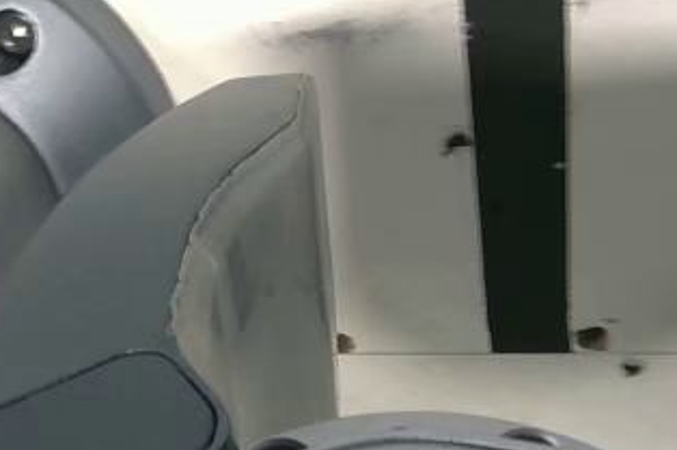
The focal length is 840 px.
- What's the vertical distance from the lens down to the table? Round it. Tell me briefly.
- The camera is at 16 centimetres.
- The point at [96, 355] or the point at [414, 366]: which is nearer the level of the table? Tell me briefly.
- It's the point at [414, 366].
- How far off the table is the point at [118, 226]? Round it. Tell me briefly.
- Its height is 9 centimetres.
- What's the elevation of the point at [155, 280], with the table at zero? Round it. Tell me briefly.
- Its height is 10 centimetres.
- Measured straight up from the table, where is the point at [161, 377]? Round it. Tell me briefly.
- It's 11 centimetres up.
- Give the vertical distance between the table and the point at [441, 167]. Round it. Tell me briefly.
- It's 0 centimetres up.
